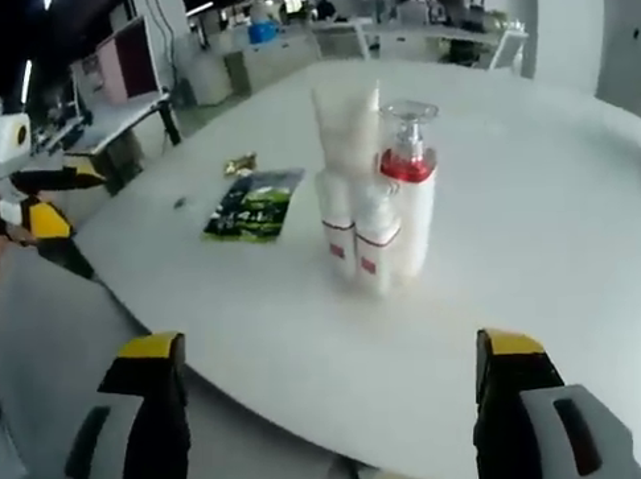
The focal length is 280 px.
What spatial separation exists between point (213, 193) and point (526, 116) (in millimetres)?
706

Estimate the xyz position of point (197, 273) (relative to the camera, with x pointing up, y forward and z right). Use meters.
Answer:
(-0.045, 0.324, -0.152)

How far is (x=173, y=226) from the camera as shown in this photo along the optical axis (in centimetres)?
39.9

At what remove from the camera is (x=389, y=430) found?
17.6 centimetres

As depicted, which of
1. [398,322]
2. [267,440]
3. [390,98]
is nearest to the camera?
[267,440]

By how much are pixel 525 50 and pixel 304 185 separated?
2.97m

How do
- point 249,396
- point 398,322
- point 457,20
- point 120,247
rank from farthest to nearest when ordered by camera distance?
1. point 457,20
2. point 120,247
3. point 398,322
4. point 249,396

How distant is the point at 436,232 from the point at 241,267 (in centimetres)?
23.1

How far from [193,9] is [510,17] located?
6071 millimetres

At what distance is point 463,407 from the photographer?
174 millimetres

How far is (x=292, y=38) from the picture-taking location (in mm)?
2203

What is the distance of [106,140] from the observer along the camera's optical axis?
47.7 cm

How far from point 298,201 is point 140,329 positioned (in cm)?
27.2

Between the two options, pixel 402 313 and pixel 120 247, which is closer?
pixel 402 313

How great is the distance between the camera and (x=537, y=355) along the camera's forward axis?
6.7 centimetres

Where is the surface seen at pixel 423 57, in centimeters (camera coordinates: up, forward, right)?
(156.1, 192.4, 88.9)

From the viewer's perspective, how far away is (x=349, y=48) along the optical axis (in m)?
1.71

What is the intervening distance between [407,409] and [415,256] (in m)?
0.14

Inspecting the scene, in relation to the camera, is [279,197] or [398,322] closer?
[398,322]

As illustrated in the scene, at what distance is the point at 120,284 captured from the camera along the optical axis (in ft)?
1.08

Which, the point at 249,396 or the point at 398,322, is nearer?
the point at 249,396

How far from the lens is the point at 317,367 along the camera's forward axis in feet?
0.74

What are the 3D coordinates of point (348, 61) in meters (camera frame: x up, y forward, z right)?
(0.771, 1.034, 0.116)
